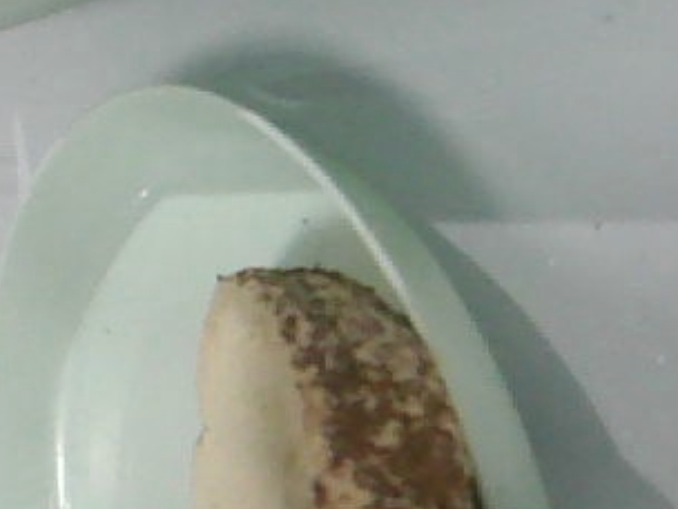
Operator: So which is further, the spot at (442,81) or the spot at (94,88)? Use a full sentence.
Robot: Looking at the spot at (442,81) and the spot at (94,88), the one further back is the spot at (94,88).
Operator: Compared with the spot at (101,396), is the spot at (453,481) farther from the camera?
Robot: no
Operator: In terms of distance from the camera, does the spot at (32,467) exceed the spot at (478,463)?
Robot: yes
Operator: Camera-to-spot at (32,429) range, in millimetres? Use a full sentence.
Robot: From where the picture was taken, the spot at (32,429) is about 270 mm away.
